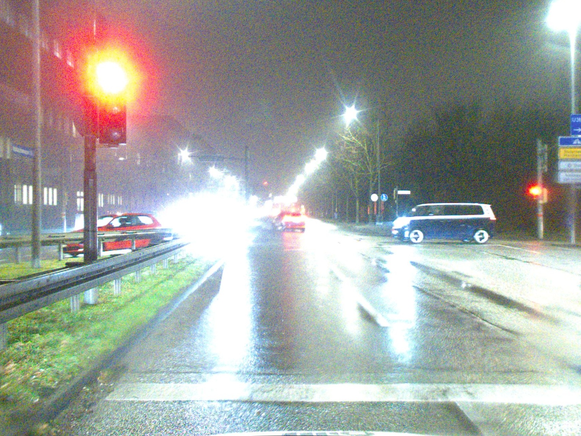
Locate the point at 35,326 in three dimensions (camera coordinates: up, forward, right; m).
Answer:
(-1.17, 6.69, -2.88)

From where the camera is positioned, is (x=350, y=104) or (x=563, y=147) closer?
(x=563, y=147)

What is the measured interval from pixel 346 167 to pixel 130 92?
172 feet

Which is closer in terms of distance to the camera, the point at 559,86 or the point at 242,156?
the point at 559,86

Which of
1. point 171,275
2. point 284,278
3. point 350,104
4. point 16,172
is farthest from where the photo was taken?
point 350,104

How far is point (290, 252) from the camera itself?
860 inches

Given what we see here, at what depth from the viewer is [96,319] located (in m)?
7.66

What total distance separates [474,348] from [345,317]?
2372 mm

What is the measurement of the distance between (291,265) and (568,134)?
15.8m

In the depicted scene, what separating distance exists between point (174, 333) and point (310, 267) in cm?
968

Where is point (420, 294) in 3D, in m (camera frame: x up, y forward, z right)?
(-1.41, 11.29, 2.51)

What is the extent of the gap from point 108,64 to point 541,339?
7.02 metres

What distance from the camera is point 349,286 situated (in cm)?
1243

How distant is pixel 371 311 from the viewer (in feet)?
31.0

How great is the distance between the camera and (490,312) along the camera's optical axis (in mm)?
9383

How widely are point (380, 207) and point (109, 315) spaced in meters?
46.5

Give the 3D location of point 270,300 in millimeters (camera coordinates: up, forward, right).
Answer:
(-1403, 10505, -351)

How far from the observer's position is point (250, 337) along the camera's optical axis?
755 cm

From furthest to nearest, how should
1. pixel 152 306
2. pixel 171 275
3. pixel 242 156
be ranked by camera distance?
pixel 242 156
pixel 171 275
pixel 152 306

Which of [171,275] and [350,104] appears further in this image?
[350,104]

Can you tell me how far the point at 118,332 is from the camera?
6.72m

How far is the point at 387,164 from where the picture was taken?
172 feet

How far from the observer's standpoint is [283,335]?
7501mm
